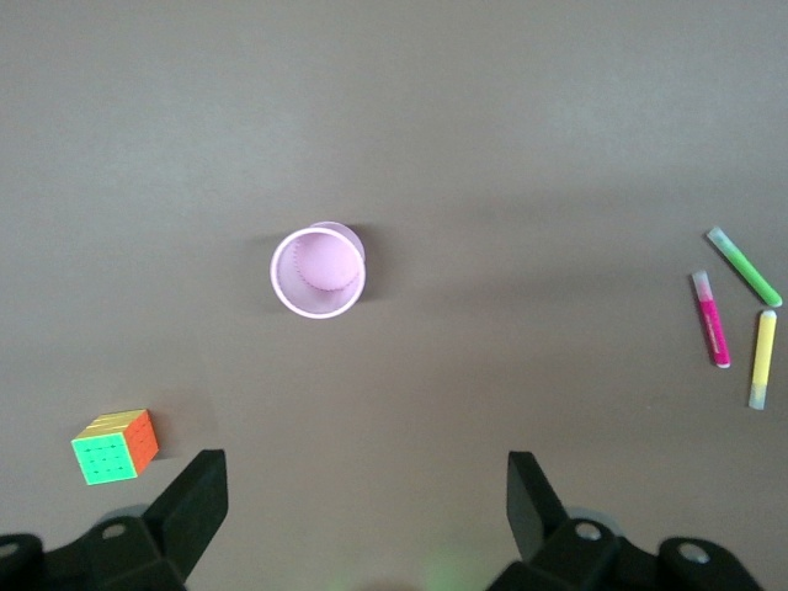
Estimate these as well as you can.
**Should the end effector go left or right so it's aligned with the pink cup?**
left

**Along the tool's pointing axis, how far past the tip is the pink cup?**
39.5 centimeters

